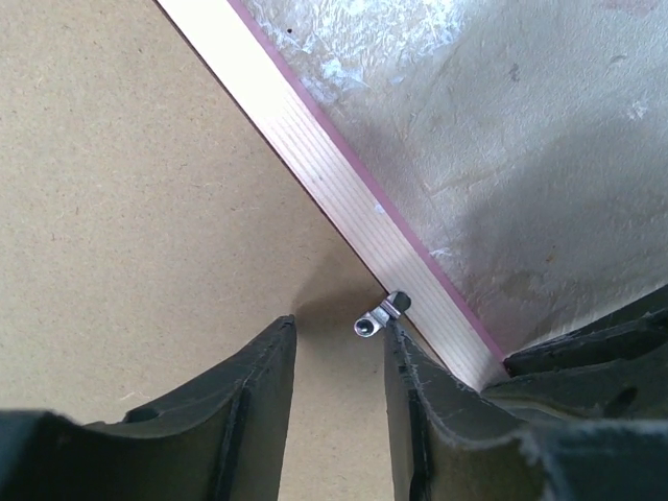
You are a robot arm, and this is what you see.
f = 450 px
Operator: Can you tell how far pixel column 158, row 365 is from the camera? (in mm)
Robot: about 174 mm
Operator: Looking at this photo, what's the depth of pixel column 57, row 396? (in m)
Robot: about 0.185 m
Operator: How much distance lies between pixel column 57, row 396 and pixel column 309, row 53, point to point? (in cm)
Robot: about 16.4 cm
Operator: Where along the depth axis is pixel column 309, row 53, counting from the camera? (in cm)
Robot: about 14.1 cm
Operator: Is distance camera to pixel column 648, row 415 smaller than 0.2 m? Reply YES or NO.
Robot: YES
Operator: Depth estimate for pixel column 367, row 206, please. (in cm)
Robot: about 14.2 cm
